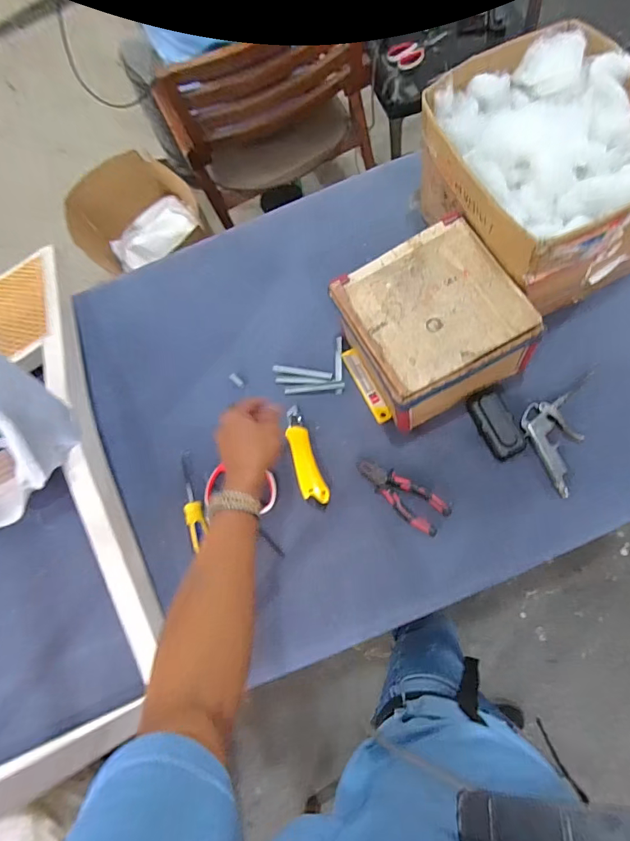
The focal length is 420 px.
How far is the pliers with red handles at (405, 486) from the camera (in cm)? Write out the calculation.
Opposite edges: (366, 460), (444, 516)
Real size across the line of sight ≈ 14.3 cm
Size in pixels = √((444 - 366)² + (516 - 460)²) = 96 px
Depth = focal length · real size / size in pixels = 420 · 14.3 / 96 = 62.6 cm
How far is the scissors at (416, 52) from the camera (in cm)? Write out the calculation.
Opposite edges: (386, 54), (447, 34)
Real size across the line of sight ≈ 19.4 cm
Size in pixels = √((447 - 386)² + (54 - 34)²) = 64 px
Depth = focal length · real size / size in pixels = 420 · 19.4 / 64 = 127.3 cm
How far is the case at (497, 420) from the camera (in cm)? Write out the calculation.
Opposite edges: (477, 393), (515, 455)
Real size across the line of sight ≈ 11.0 cm
Size in pixels = √((515 - 477)² + (455 - 393)²) = 73 px
Depth = focal length · real size / size in pixels = 420 · 11.0 / 73 = 63.3 cm
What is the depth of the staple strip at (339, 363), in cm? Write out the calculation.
Opposite edges: (338, 336), (339, 391)
Real size across the line of sight ≈ 9.1 cm
Size in pixels = √((339 - 338)² + (391 - 336)²) = 55 px
Depth = focal length · real size / size in pixels = 420 · 9.1 / 55 = 69.5 cm
